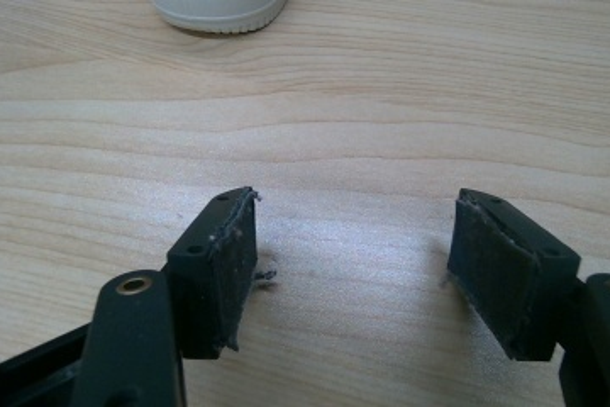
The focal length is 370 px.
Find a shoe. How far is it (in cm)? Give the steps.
Position in the image: (236, 17)
Edges: (163, 16), (275, 16)
Apparent size = 275 - 163 = 112 px
Physical size ≈ 4.6 cm
Distance = focal length × physical size / apparent size = 370 × 4.6 / 112 = 15.2 cm
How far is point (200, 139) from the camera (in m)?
0.13
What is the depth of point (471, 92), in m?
0.14
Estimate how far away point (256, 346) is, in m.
0.10
